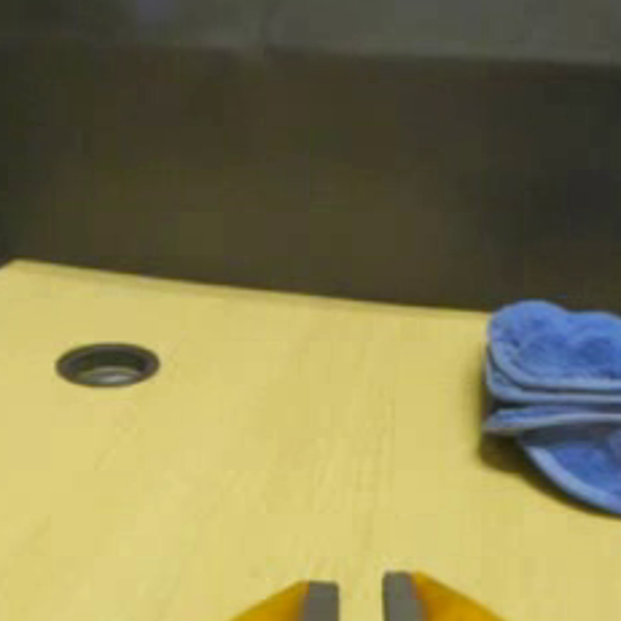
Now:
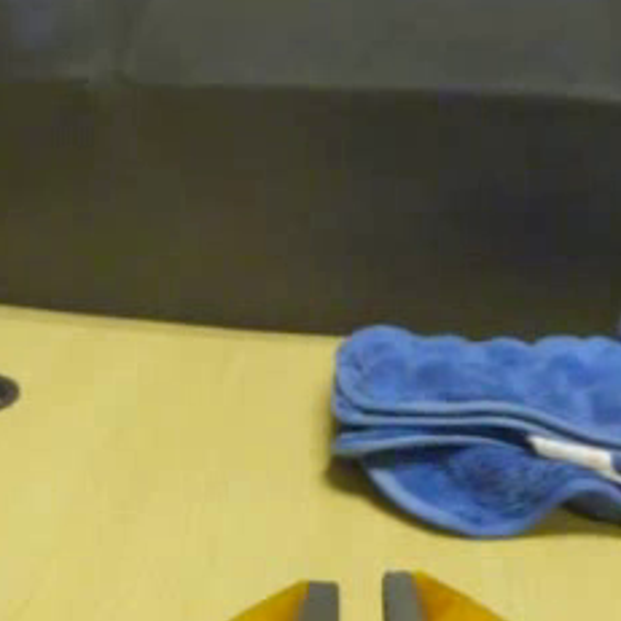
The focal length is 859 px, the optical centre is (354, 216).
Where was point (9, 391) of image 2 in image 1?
[148, 363]
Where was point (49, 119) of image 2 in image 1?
[192, 90]
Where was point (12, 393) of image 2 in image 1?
[151, 366]
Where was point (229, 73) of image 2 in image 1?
[379, 44]
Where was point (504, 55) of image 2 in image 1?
out of view
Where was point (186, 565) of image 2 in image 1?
[342, 544]
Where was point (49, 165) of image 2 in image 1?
[191, 136]
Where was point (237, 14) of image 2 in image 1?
out of view
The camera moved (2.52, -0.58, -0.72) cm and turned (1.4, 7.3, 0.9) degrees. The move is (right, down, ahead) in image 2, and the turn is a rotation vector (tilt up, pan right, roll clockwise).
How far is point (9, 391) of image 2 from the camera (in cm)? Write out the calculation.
In image 1: (148, 363)
Lens distortion: too large to triangulate
Depth ≈ 45.6 cm
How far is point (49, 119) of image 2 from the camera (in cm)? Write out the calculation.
In image 1: (192, 90)
Lens distortion: too large to triangulate
Depth ≈ 53.5 cm
